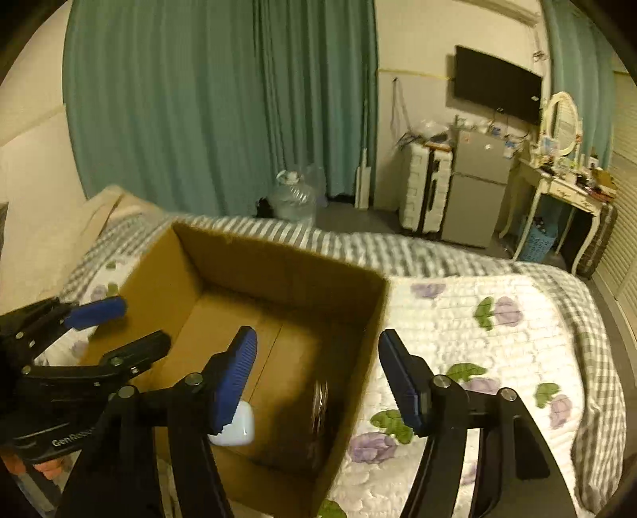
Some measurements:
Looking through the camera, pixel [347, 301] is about 215 millimetres away.
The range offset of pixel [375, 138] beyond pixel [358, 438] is 1445 millimetres.
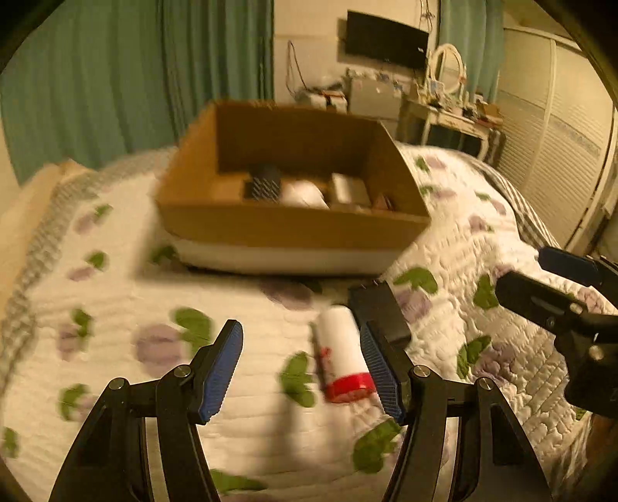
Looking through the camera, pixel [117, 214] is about 253 millimetres away.
